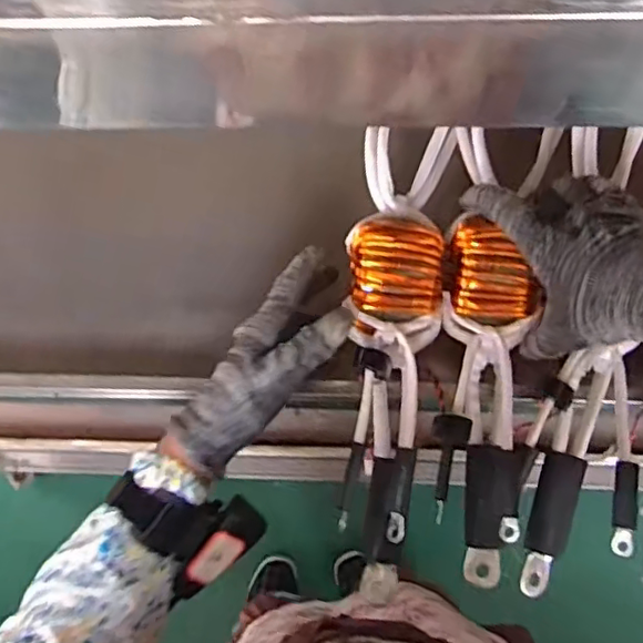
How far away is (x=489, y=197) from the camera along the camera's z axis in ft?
1.425

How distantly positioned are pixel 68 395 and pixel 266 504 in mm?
883

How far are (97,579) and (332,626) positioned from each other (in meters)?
0.211

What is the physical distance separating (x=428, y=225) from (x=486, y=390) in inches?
4.92

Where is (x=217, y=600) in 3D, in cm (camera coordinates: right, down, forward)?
(-20.5, 55.1, 130.1)

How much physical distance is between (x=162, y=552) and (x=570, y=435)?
283 millimetres

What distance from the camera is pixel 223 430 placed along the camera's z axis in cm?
40.3

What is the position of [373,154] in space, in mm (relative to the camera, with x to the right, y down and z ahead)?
(38, -124, 489)

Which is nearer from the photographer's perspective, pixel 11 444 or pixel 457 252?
pixel 457 252

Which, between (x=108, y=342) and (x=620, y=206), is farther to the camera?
(x=108, y=342)

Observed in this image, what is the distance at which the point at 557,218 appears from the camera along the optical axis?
1.360 ft

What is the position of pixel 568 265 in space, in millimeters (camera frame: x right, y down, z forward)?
(147, -33, 391)

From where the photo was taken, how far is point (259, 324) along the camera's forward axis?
1.408 feet

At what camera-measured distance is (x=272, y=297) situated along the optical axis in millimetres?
445

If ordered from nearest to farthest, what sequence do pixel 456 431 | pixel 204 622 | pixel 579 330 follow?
1. pixel 579 330
2. pixel 456 431
3. pixel 204 622

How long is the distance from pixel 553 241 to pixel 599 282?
0.041 meters

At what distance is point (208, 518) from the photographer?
432 millimetres

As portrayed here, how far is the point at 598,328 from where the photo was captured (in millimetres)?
378

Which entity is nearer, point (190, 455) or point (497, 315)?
point (190, 455)

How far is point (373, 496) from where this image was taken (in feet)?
1.479

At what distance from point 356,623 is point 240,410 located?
0.226 metres

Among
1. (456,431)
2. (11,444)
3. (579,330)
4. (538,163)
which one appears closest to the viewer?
(579,330)

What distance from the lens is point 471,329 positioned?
0.451 metres
